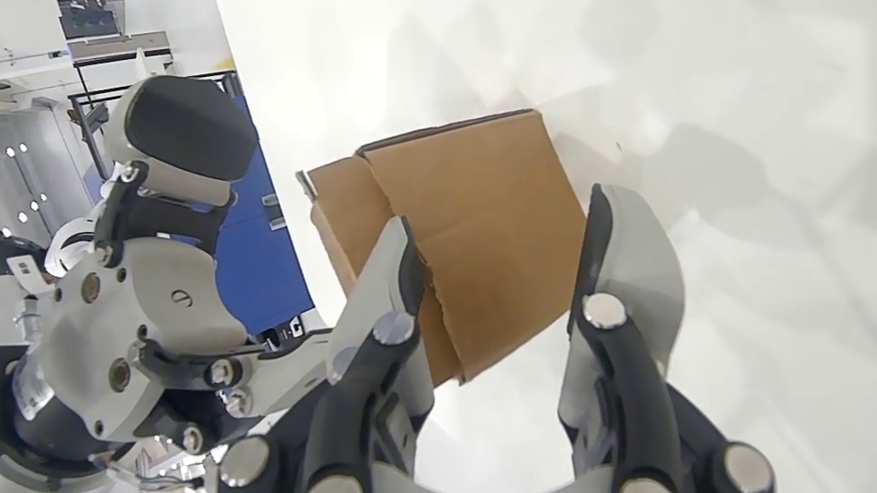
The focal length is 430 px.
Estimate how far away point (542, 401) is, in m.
0.254
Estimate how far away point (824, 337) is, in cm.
12.9
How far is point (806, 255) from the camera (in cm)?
12.5
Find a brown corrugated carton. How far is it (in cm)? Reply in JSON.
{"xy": [483, 191], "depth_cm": 14.9}
